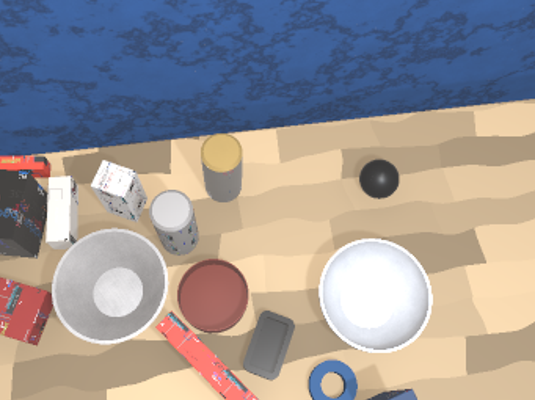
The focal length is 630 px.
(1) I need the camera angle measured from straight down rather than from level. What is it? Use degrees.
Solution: 18°.
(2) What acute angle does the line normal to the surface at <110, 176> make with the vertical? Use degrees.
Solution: 0°.
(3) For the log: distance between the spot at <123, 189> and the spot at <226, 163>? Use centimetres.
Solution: 13.3 centimetres.
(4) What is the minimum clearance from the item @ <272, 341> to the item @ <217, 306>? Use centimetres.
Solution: 2.0 centimetres.
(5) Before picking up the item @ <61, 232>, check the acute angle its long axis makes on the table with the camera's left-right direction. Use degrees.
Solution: 85°.
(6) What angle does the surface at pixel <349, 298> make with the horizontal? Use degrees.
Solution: 2°.
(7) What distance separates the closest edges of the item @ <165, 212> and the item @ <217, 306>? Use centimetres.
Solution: 2.5 centimetres.
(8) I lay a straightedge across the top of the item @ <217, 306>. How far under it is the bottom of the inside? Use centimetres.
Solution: 2.9 centimetres.
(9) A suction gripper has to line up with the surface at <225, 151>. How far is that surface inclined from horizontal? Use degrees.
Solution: 0°.
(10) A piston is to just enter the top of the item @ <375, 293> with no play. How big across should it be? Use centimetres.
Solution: 13.7 centimetres.
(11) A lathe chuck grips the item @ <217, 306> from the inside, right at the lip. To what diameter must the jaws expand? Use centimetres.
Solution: 9.1 centimetres.
